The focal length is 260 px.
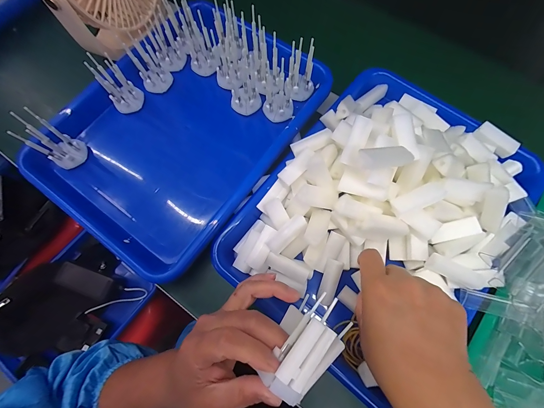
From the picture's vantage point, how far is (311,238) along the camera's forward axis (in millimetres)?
252

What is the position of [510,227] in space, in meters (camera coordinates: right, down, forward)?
(0.239, 0.023, 0.261)

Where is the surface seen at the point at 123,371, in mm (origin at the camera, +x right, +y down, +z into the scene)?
(-153, 172, 268)

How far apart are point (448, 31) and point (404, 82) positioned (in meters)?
0.218

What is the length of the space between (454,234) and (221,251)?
0.243 meters

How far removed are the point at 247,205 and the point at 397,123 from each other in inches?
6.76

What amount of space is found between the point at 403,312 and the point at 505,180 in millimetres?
205

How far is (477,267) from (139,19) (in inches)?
20.26

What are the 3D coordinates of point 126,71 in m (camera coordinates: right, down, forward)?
(-0.187, -0.170, 0.335)

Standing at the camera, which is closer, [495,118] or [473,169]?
[473,169]

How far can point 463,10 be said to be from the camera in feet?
1.395

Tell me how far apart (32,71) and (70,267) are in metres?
0.389

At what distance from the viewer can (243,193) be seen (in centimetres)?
29.0

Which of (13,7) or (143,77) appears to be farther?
(13,7)

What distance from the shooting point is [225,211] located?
28.5 centimetres

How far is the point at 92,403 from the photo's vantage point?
0.824 feet

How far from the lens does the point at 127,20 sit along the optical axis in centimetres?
34.8

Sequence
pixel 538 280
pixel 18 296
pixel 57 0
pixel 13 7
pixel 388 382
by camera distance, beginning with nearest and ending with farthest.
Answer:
pixel 388 382 < pixel 538 280 < pixel 57 0 < pixel 13 7 < pixel 18 296

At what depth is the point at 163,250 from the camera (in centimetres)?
29.3

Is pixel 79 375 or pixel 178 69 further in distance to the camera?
pixel 178 69

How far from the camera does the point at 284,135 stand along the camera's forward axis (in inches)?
12.18

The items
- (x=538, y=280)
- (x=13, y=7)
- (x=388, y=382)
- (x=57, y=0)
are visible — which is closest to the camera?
(x=388, y=382)

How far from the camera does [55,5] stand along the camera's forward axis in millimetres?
296
